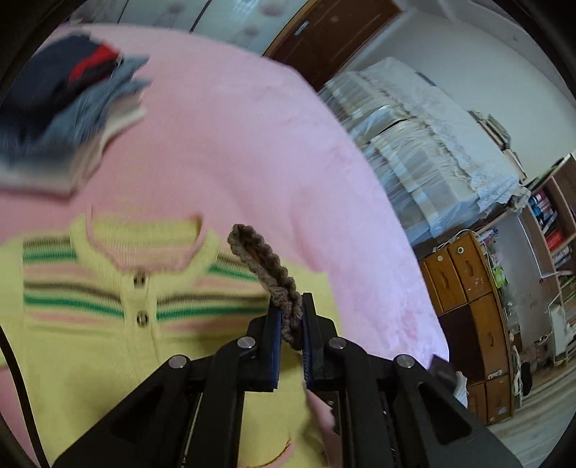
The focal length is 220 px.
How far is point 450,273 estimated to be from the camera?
3.144ft

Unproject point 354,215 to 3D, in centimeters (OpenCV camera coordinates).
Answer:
(15.6, -6.6, 49.4)

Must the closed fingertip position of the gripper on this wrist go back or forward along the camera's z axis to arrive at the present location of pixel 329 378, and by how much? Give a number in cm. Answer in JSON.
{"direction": "back", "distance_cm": 6.9}

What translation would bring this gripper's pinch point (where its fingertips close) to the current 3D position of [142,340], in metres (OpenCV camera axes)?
(-0.131, 0.052, 0.026)

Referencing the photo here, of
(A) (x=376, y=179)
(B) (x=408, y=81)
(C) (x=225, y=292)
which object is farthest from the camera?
(B) (x=408, y=81)

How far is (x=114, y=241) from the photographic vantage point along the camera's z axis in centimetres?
18.0

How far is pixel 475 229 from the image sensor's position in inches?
40.78

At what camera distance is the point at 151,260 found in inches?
7.72

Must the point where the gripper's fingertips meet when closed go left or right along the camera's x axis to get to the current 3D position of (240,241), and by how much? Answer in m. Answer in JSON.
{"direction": "left", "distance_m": 0.025}

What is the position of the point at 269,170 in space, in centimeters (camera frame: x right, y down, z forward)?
(-3.4, -14.0, 40.4)

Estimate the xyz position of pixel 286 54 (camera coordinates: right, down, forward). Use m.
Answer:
(-0.003, -2.275, 1.941)

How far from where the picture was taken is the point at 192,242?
0.228 m

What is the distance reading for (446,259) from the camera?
0.988 metres

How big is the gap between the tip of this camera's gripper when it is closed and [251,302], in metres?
0.122

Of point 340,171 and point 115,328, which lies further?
point 340,171

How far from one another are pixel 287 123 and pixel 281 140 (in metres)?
0.121

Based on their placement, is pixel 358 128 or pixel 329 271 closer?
pixel 329 271

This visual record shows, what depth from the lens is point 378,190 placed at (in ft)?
2.243

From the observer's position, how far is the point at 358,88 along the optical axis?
4.499 feet

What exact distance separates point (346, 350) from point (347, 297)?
295 mm

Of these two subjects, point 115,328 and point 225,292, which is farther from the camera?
point 225,292

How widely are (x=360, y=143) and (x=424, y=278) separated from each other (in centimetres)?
93.2

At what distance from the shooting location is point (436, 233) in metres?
1.067

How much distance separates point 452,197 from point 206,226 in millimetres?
1181

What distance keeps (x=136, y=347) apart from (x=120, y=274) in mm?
72

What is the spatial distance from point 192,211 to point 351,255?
292mm

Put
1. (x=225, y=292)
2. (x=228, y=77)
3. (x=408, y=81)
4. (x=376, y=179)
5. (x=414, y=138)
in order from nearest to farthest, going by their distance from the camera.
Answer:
(x=225, y=292) < (x=228, y=77) < (x=376, y=179) < (x=414, y=138) < (x=408, y=81)
